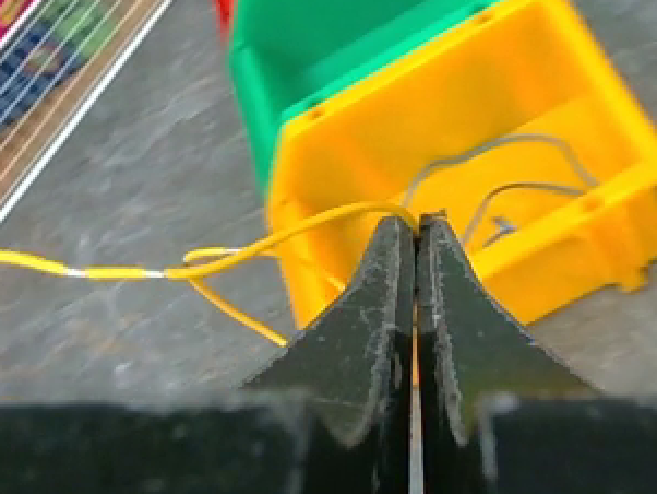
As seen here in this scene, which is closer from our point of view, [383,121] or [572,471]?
[572,471]

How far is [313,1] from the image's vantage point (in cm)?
48.1

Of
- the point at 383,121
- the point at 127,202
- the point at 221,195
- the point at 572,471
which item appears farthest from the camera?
the point at 127,202

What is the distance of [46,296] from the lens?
54.7 centimetres

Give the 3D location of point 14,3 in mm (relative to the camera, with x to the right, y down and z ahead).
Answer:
(-201, -157, 555)

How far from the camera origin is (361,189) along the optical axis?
0.434 metres

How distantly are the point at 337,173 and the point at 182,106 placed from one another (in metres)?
0.191

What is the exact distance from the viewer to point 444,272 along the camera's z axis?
11.8cm

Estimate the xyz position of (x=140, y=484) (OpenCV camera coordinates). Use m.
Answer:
(-0.007, 0.009, 0.035)

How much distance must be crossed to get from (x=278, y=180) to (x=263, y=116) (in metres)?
0.059

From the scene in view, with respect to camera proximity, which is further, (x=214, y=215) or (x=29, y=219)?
(x=29, y=219)

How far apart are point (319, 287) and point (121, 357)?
153mm

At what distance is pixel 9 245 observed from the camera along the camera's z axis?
58.7 cm

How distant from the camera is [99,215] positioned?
0.558 meters

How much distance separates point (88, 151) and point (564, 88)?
0.333m

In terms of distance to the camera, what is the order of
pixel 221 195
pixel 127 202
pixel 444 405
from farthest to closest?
1. pixel 127 202
2. pixel 221 195
3. pixel 444 405

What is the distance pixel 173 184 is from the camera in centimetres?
53.9

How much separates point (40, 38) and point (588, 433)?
60.2 centimetres

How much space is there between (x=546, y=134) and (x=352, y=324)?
33.8cm

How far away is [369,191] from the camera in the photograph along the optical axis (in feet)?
1.435

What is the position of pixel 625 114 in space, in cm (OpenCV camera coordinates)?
(11.5, -5.1, 31.7)

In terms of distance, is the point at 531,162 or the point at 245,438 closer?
the point at 245,438

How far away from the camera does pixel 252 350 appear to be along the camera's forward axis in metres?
0.454
